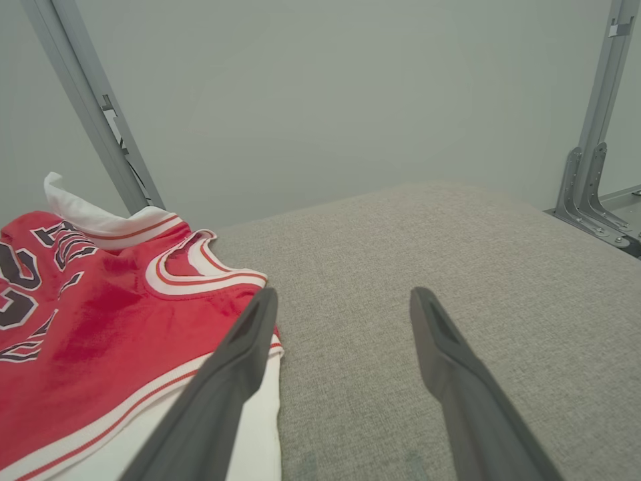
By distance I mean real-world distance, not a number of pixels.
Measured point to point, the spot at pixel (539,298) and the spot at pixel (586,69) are 714 mm apart.
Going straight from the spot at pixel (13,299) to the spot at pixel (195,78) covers 447 mm.
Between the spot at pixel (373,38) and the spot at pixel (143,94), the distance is 396 mm.
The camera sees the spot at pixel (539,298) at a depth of 203 mm.
